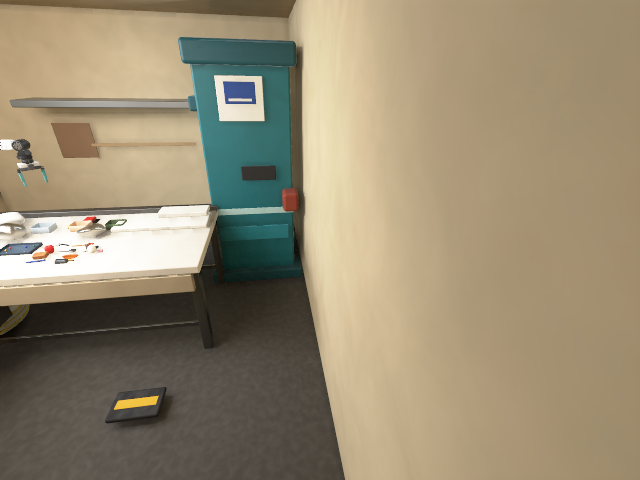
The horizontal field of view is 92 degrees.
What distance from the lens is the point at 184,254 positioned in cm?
216.1

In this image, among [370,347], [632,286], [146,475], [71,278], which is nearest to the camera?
[632,286]

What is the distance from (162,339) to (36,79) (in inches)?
127.78

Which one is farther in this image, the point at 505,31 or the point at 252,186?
the point at 252,186

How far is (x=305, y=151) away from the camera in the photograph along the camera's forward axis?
8.495 feet

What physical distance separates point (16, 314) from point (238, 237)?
6.101 feet

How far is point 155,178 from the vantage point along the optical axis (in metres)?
4.054

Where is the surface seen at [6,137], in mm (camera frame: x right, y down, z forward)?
(-3612, -1181, 3586)

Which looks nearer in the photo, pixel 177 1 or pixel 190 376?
pixel 190 376

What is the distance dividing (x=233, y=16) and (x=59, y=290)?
10.442ft

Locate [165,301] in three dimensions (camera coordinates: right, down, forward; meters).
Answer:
(-1.444, 0.575, 2.909)

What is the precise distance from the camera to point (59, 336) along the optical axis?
7.347 ft

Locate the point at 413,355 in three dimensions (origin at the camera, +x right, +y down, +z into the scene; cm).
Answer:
(21.6, 26.7, 71.9)

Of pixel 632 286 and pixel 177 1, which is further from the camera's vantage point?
pixel 177 1

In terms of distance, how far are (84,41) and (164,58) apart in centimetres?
78.2

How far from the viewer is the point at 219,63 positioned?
2318mm

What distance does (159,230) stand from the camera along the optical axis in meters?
2.477

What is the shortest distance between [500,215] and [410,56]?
0.423 metres

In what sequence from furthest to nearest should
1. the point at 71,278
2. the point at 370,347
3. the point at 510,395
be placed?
1. the point at 71,278
2. the point at 370,347
3. the point at 510,395

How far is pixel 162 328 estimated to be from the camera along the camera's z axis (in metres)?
2.349

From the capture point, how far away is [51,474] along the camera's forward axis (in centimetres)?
165.2

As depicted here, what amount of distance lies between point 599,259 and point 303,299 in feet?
9.078

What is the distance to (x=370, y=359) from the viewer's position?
1.065m
